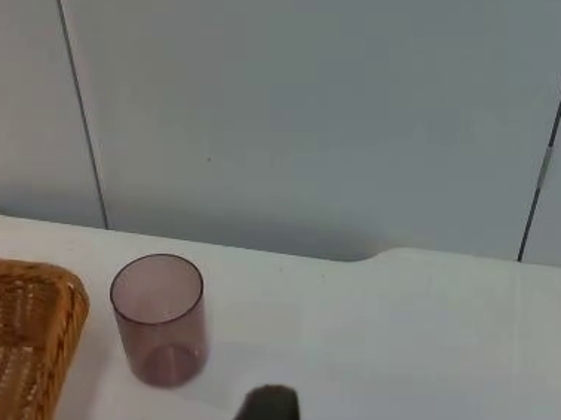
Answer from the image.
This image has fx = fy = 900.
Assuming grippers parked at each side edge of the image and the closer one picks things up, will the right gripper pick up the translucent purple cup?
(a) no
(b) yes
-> (a)
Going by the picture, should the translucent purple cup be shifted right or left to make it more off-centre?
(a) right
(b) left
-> (b)
